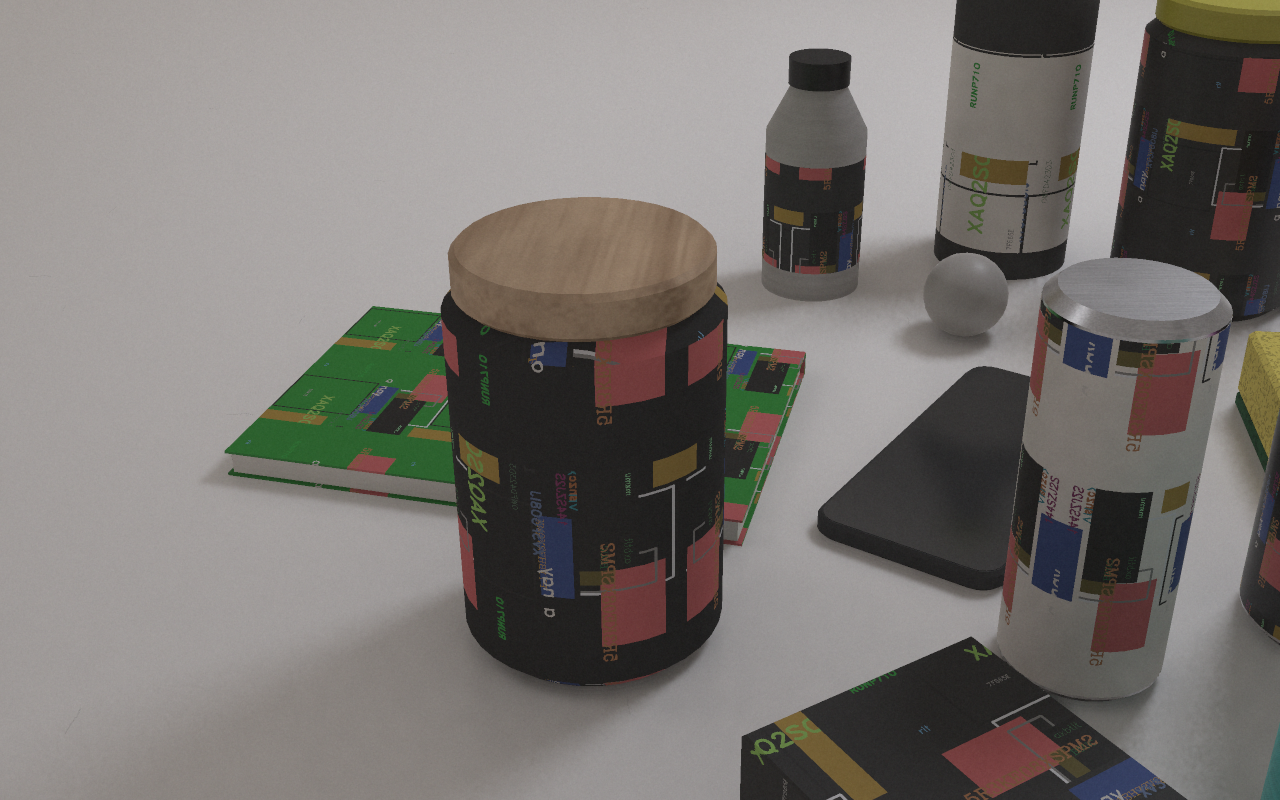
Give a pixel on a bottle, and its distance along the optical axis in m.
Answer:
(814,182), 0.708 m

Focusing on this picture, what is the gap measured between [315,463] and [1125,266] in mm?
317

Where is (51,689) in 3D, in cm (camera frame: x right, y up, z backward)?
(-19.2, -9.5, -47.5)

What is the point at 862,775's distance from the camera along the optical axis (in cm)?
38.2

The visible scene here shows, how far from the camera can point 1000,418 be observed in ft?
2.006

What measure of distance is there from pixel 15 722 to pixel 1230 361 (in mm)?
531

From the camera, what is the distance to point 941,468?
57.6cm

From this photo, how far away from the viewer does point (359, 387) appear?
2.086 ft

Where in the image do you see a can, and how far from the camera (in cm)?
(1109, 473), 42.1 cm

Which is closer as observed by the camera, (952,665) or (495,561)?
(952,665)

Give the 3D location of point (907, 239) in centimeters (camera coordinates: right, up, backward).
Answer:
(14.9, 8.9, -81.0)

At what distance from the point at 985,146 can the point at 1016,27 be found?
6.1 centimetres

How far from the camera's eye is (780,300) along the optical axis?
739 mm

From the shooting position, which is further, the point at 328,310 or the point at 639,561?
the point at 328,310

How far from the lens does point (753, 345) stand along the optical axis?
69.4 cm

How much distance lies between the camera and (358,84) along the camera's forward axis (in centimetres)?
109.3

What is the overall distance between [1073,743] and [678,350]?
0.153 metres

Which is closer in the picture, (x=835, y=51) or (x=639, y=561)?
(x=639, y=561)

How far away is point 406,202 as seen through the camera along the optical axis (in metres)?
0.870
